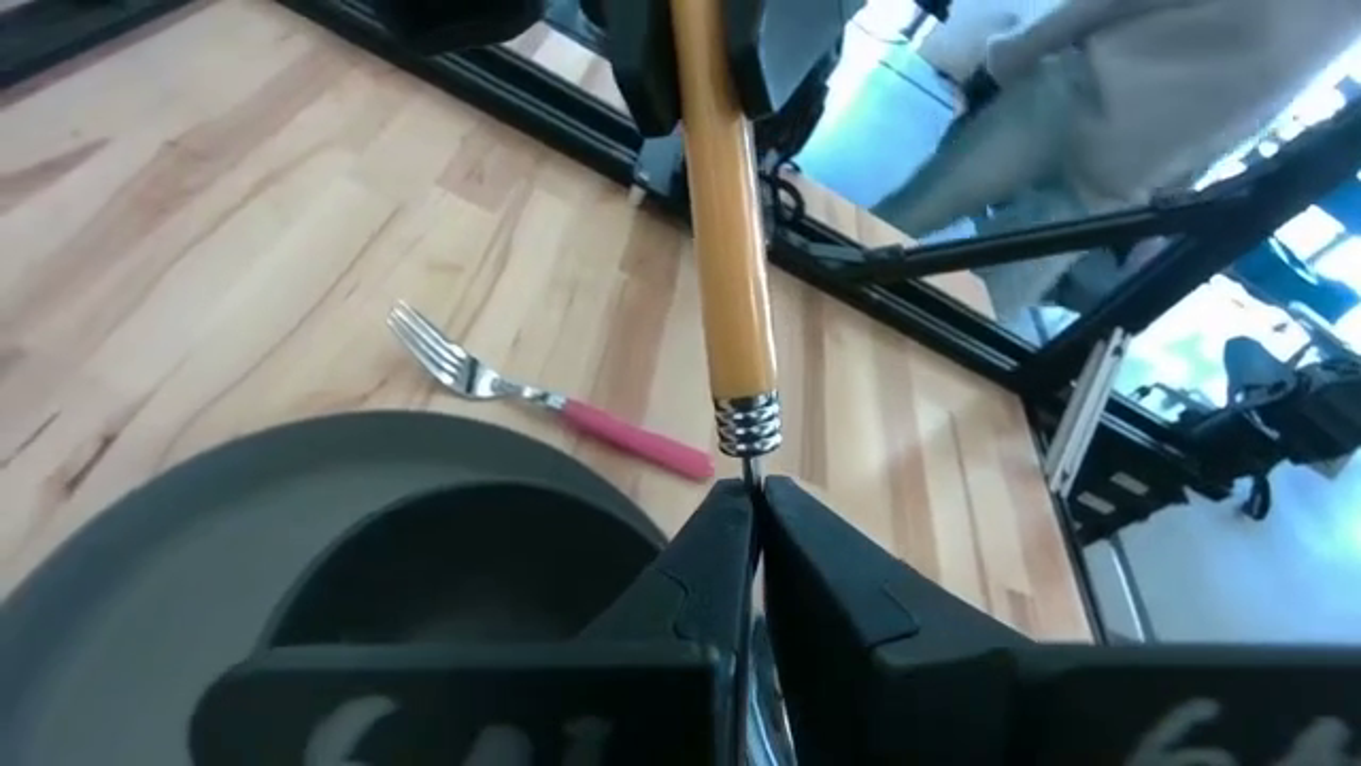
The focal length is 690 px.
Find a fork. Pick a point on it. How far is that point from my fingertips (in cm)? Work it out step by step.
Where the fingertips would meet: pixel (751, 511), depth ≈ 11.0 cm
Fork: pixel (464, 375), depth ≈ 36.5 cm
Ahead = object depth - fingertip depth = 36.5 - 11.0 = 25.5 cm
Right of the fingertips ≈ -12.8 cm
Down from the fingertips ≈ -2.7 cm
Total distance = sqrt(ahead^2 + right^2 + down^2) = sqrt(25.5^2 + (-12.8)^2 + (-2.7)^2) = 28.7 cm
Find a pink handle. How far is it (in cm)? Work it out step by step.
Position in the image: (592, 422)
Edges: (565, 411), (712, 472)
Apparent size = sqrt((712 - 565)^2 + (472 - 411)^2) = 159 px
Physical size ≈ 9.3 cm
Distance = focal length * physical size / apparent size = 690 * 9.3 / 159 = 40.4 cm
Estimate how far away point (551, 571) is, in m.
0.264
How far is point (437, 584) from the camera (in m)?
0.249
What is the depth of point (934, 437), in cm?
55.1
